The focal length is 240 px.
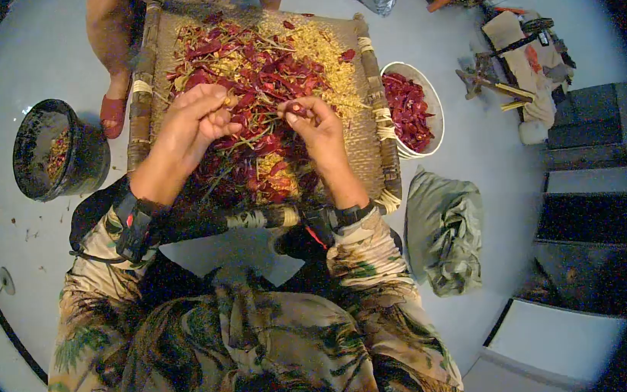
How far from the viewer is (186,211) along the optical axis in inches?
10.48

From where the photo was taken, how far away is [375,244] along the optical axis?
0.349m

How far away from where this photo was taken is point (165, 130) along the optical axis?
0.704ft

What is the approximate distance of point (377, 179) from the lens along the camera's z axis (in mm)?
548

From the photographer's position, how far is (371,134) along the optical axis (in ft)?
1.838

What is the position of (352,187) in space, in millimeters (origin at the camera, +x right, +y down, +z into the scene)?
(55, -11, 335)

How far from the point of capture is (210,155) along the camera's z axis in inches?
14.87

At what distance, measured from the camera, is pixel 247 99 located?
0.417 meters

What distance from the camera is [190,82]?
0.385 m

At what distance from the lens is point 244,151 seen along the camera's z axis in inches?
17.41
